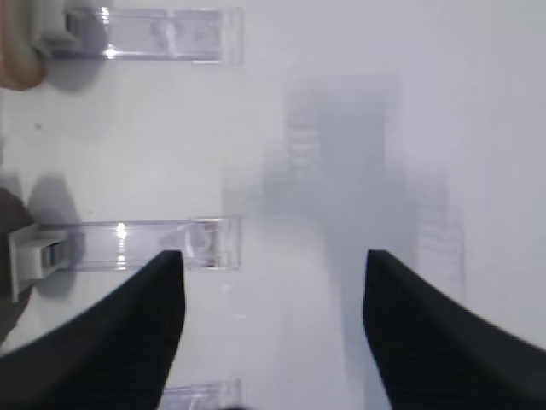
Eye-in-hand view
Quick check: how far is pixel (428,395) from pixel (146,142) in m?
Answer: 0.260 m.
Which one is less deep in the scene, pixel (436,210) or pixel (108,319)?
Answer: Pixel (108,319).
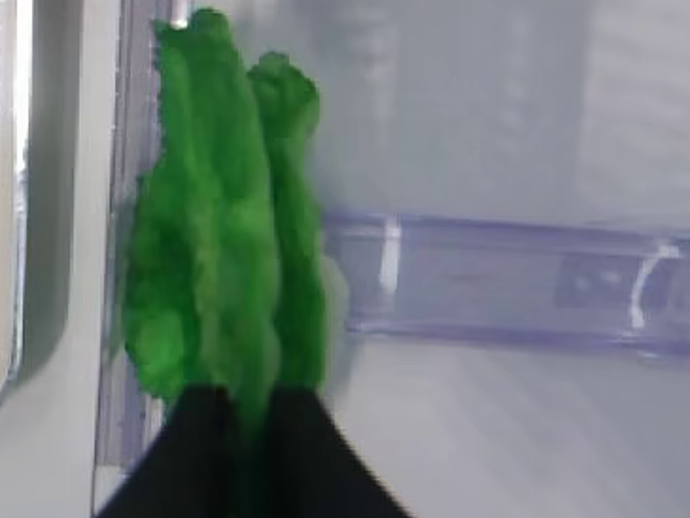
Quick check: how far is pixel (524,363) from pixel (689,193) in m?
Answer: 0.061 m.
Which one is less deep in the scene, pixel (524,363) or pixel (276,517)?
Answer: Pixel (276,517).
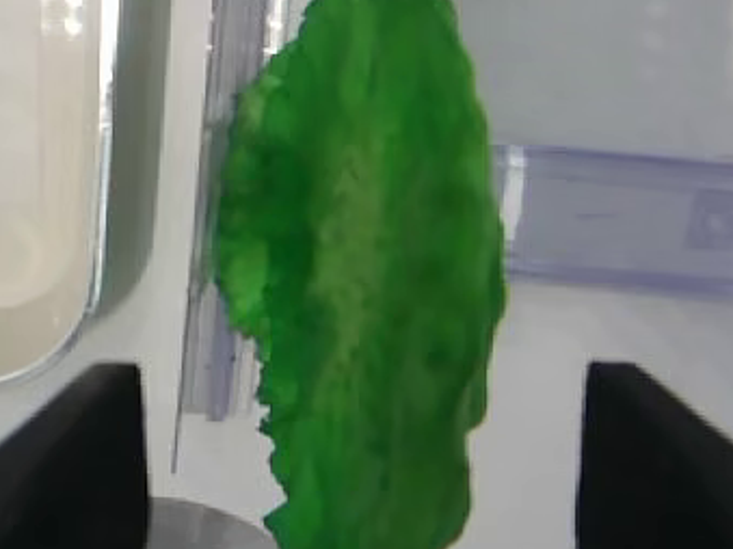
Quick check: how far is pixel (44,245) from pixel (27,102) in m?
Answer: 0.034 m.
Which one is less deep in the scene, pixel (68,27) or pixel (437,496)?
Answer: Pixel (437,496).
